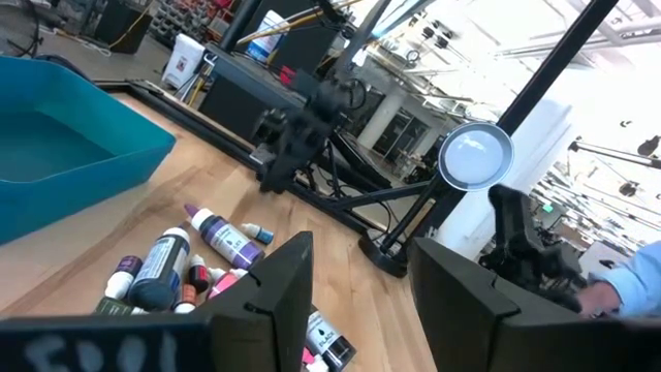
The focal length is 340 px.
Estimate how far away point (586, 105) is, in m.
3.236
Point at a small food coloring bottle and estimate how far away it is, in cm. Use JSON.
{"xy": [129, 267], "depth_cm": 26.6}
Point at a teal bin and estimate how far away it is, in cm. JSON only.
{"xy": [84, 149], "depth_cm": 43.2}
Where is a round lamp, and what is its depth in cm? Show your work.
Position in the image: (476, 154)
Opposite edges: (439, 156), (512, 156)
Apparent span = 512 - 439 = 73 px
Physical span: about 12.8 cm
Depth = focal length * physical span / apparent span = 340 * 12.8 / 73 = 59.6 cm
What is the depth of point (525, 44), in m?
3.704
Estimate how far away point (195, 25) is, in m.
3.431
